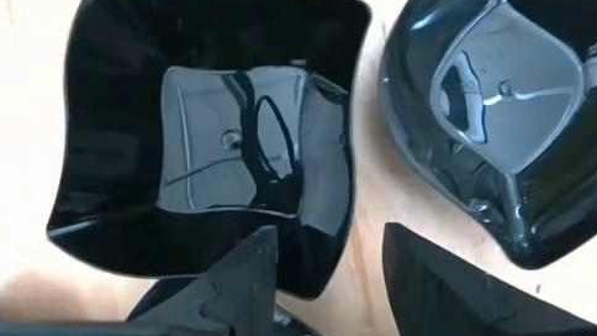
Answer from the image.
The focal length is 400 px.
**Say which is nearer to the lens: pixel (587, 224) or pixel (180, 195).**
Pixel (587, 224).

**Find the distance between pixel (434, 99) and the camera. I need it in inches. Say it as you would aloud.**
Five inches.

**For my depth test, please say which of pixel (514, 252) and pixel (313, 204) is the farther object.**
Pixel (313, 204).

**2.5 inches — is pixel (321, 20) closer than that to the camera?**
No.

